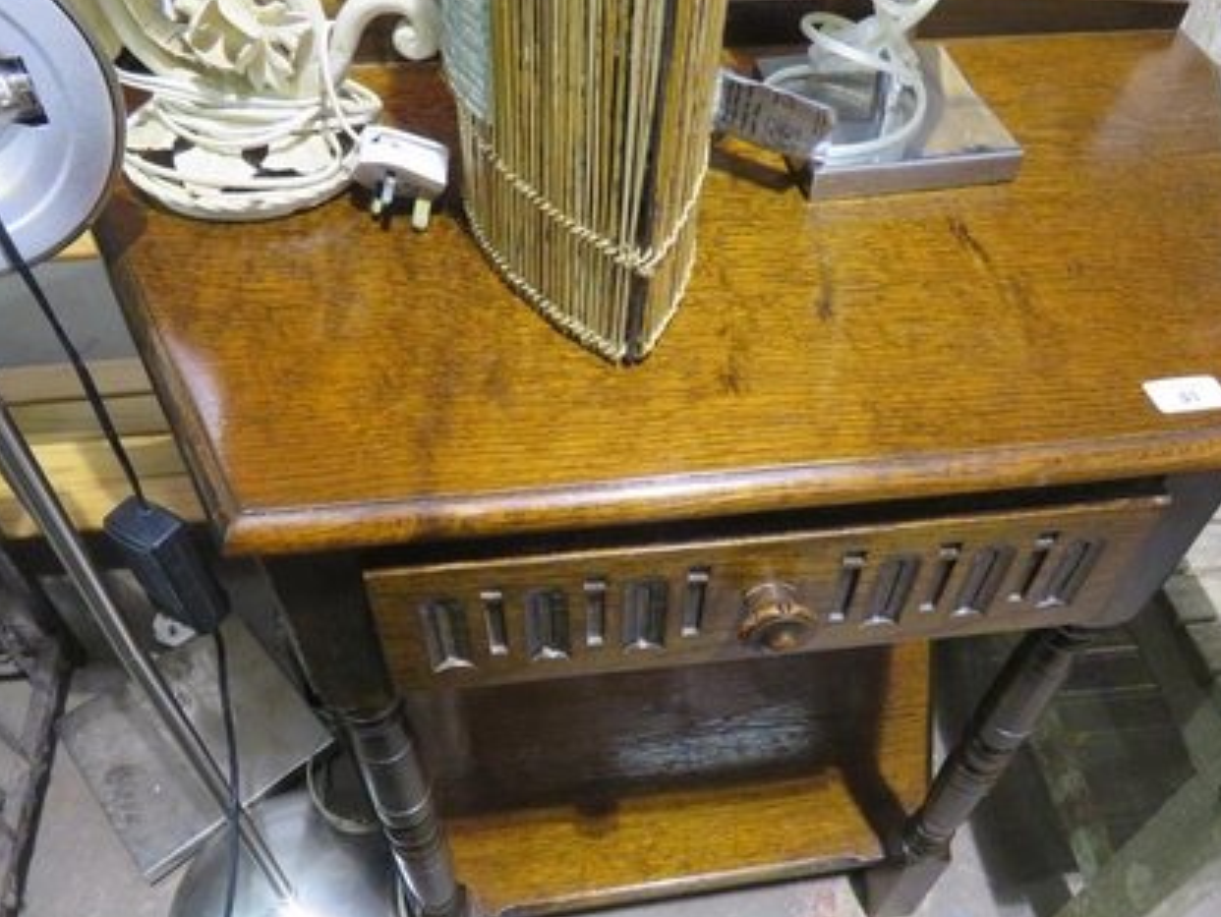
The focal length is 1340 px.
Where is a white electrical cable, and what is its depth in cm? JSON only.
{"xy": [249, 134], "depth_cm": 86.0}
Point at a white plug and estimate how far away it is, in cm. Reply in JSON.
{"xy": [402, 169], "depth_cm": 82.6}
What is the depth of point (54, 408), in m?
1.403
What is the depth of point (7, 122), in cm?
74.3
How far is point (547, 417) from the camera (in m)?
0.756
